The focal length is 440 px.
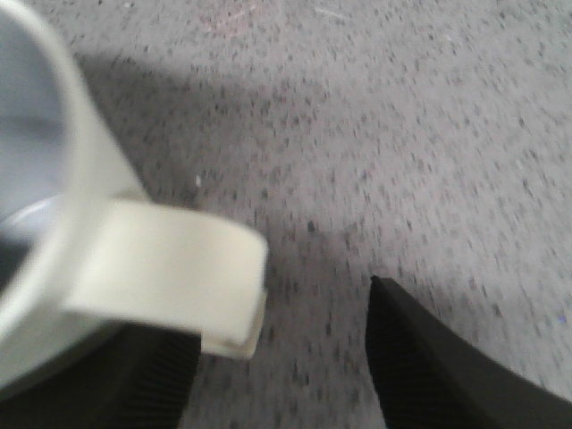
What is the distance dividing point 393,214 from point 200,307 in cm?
11.2

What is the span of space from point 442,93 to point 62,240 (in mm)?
167

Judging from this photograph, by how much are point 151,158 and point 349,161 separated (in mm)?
78

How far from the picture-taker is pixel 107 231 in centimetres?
7.2

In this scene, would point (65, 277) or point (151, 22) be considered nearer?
point (65, 277)

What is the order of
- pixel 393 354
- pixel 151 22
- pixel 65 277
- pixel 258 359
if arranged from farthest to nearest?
pixel 151 22, pixel 258 359, pixel 393 354, pixel 65 277

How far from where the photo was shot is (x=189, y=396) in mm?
141

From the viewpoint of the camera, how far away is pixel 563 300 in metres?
0.158

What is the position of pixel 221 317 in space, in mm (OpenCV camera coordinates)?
(-10, 19, 72)

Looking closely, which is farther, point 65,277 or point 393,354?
point 393,354

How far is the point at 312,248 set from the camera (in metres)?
0.161

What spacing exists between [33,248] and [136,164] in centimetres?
4.6

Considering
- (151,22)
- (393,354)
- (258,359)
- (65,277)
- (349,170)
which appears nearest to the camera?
(65,277)

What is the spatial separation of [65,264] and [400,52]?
17.2cm

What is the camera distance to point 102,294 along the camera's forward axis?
0.069 meters

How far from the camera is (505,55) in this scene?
197 millimetres

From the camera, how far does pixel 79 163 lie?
2.84 inches

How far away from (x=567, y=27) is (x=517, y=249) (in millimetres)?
116

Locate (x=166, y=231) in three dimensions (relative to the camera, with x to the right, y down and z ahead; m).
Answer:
(-0.020, 0.005, 0.074)

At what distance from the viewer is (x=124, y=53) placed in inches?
7.53

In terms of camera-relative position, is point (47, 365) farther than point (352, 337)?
No

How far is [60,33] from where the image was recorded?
194 millimetres

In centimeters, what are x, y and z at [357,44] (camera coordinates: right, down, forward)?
(3.3, -7.1, 19.7)
